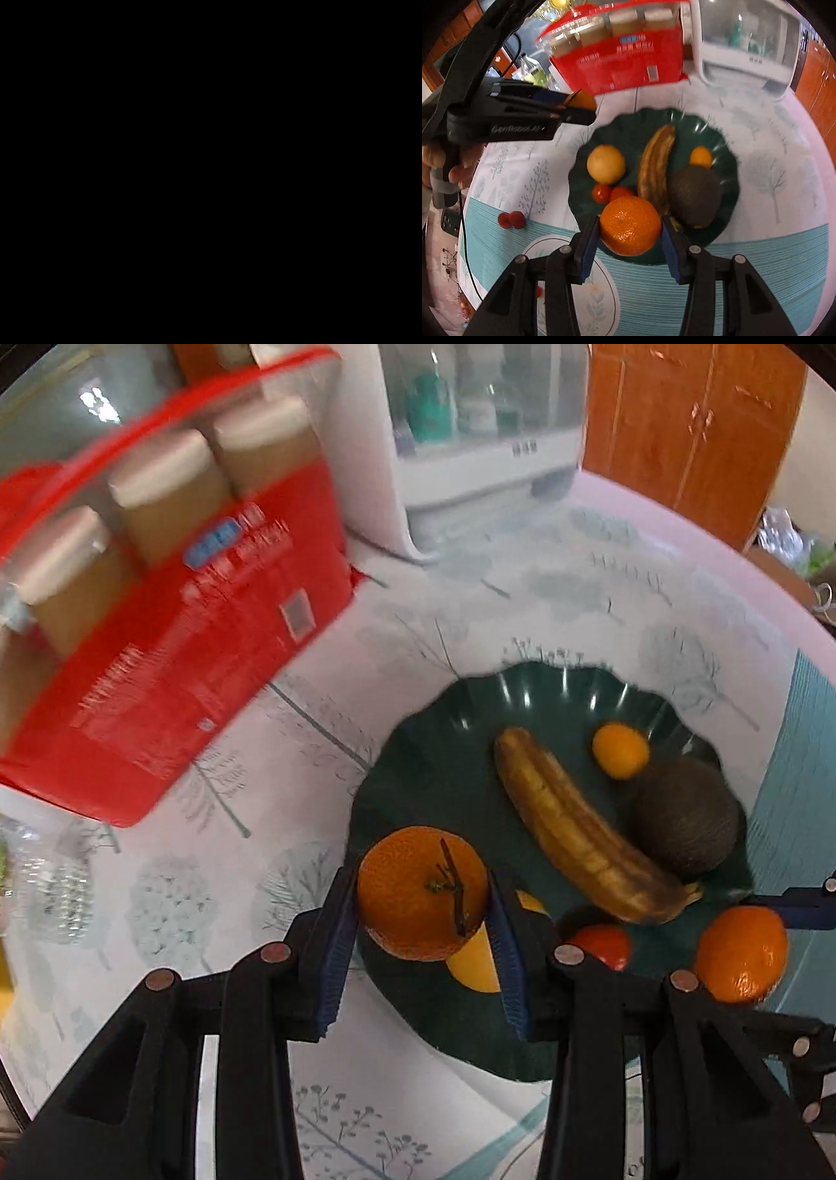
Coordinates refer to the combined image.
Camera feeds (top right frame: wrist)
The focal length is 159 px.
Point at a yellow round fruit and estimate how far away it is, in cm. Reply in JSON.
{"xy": [606, 164], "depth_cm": 19.8}
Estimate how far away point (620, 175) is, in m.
0.208
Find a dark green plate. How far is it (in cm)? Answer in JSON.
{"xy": [629, 129], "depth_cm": 26.0}
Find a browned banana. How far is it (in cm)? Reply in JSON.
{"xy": [656, 165], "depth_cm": 18.7}
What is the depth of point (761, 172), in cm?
18.5
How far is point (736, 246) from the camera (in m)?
0.155
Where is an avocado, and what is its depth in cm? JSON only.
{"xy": [695, 196], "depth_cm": 14.7}
